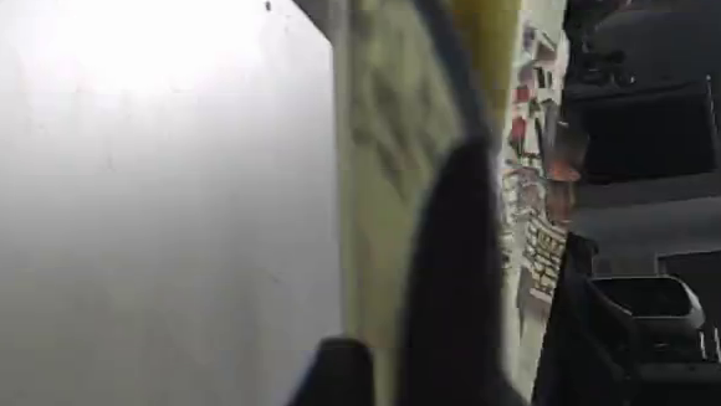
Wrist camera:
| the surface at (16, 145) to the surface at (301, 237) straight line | 31.3 cm |
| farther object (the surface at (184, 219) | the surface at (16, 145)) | The surface at (184, 219) |
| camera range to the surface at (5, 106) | 33.1 cm |
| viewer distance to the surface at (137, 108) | 43.0 cm |
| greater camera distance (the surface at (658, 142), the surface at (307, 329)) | The surface at (658, 142) |
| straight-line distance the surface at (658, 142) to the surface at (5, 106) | 712.3 cm |
